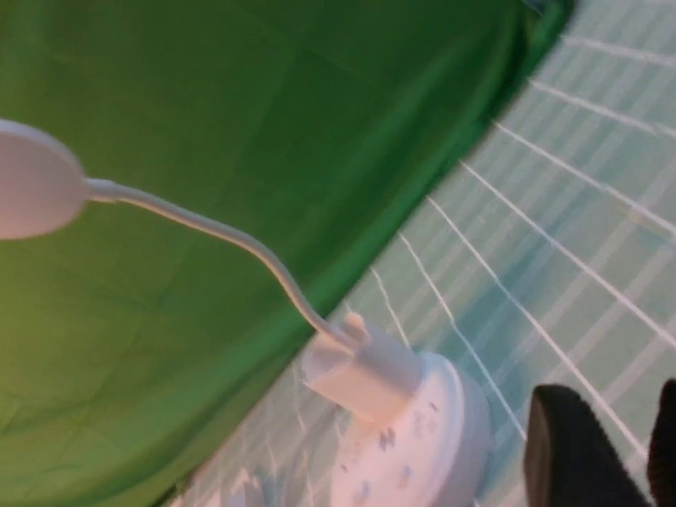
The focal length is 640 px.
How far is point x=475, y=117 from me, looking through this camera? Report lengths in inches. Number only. 24.9
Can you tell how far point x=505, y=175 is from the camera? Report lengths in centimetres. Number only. 55.4
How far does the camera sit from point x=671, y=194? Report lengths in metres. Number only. 0.379
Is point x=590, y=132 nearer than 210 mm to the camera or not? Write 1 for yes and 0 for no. 0
